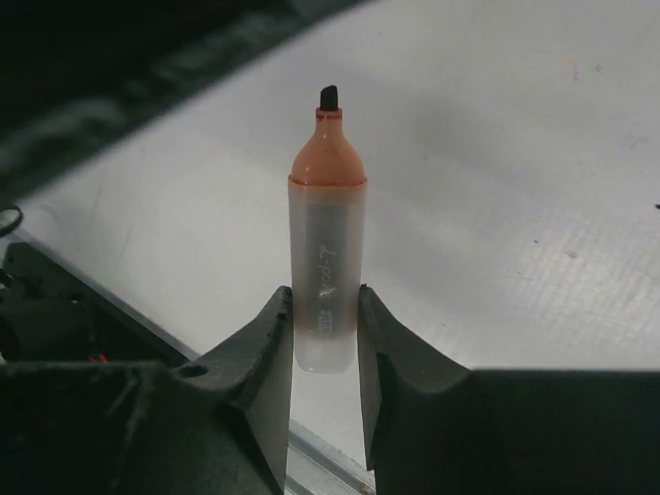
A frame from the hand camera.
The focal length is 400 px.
does the camera sit more than 8 inches from the surface at (293,185) nope
which is nearer, the surface at (549,353) or the surface at (232,200)
Use a full sentence. In the depth comparison of the surface at (549,353) and the surface at (232,200), the closer one is the surface at (549,353).
So is the surface at (599,299) further from the camera than 3 inches, would you say? yep
Depth of the surface at (392,220) from the viewer? Use a full sentence. The photo places the surface at (392,220) at a depth of 9.0 inches.
Checking: how far is the surface at (468,183) from my camera right now? Use a full sentence. The surface at (468,183) is at a depth of 8.4 inches.
Depth reading at the surface at (320,301)? Use a full sentence. Relative to the camera, the surface at (320,301) sits at a depth of 5.3 inches.
